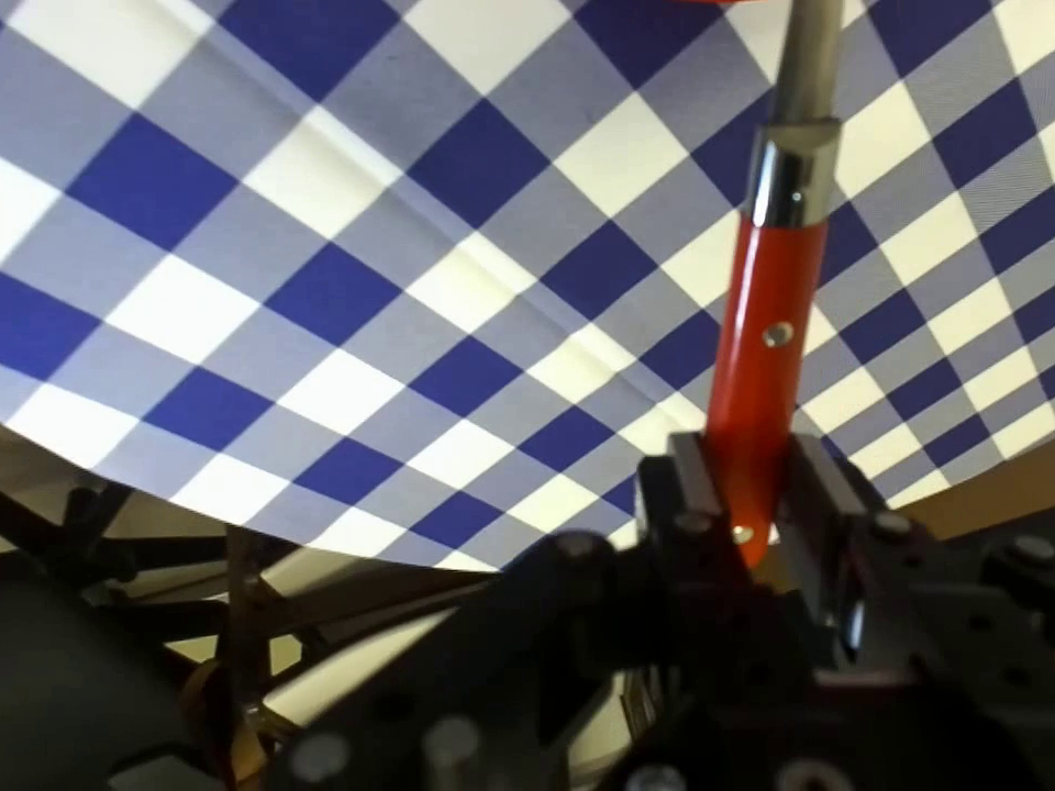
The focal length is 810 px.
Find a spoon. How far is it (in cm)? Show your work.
Location: (778, 274)
Opposite edges: (731, 273), (816, 287)
Size in the image = √((816 - 731)² + (287 - 273)²) = 86 px
Real size ≈ 1.5 cm
Depth = focal length × real size / size in the image = 810 × 1.5 / 86 = 14.1 cm
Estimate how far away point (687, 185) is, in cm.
36.2
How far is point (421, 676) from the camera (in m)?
0.092
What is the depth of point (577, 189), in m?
0.349
